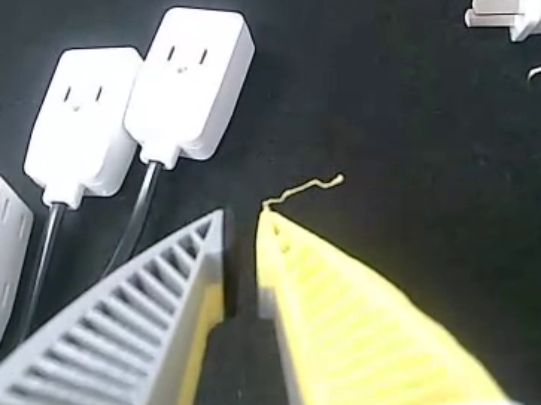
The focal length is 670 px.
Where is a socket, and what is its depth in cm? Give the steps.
Location: (193, 78)
Edges: (143, 70), (236, 103)
Size in pixels = sqrt((236 - 143)**2 + (103 - 70)**2) = 99 px
Physical size ~ 3.5 cm
Depth = focal length * physical size / size in pixels = 670 * 3.5 / 99 = 23.7 cm
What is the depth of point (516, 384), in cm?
17.8
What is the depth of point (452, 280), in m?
0.197
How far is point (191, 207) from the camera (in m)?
0.226
